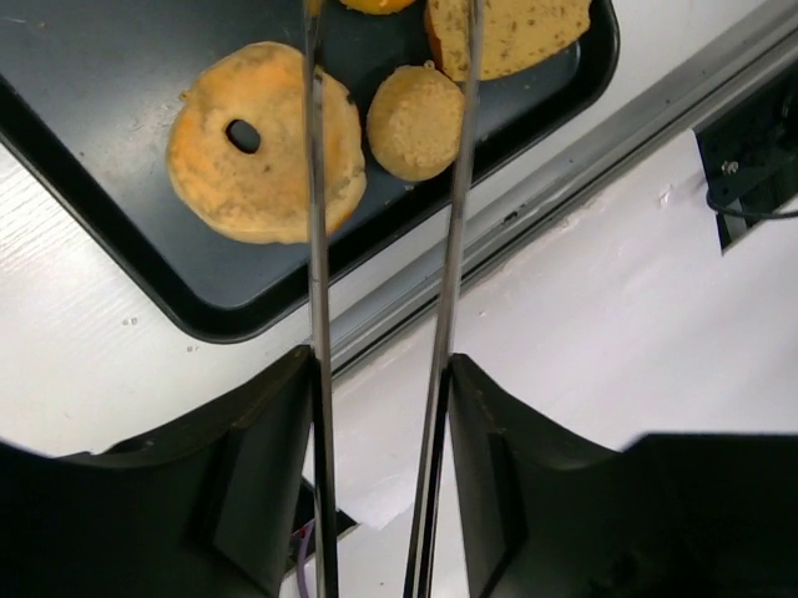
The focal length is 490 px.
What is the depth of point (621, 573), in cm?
4.0
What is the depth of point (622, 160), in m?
0.377
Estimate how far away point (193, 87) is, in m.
0.266
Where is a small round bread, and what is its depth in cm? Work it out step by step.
Position in the image: (414, 118)
Edge pixels: (415, 66), (415, 181)
Apparent size = 181 - 66 = 115 px
Real size ≈ 6.6 cm
Depth = focal length * real size / apparent size = 490 * 6.6 / 115 = 28.1 cm
